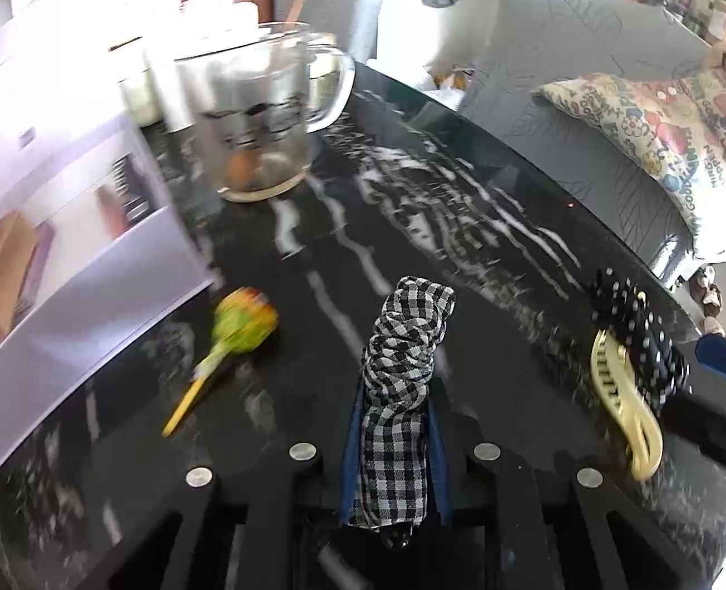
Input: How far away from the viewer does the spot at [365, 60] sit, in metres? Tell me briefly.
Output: In camera coordinates, the spot at [365, 60] has a depth of 0.497 m.
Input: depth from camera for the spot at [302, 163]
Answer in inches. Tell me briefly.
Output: The distance from the camera to the spot at [302, 163] is 8.7 in.
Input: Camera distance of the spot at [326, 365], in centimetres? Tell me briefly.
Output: The spot at [326, 365] sits 15.4 cm from the camera.
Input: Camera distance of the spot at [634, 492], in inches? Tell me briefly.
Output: Measured from the camera, the spot at [634, 492] is 4.1 in away.
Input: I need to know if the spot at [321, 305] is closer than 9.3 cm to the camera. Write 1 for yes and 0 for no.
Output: 0
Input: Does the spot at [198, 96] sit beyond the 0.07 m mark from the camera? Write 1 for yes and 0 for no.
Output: 1
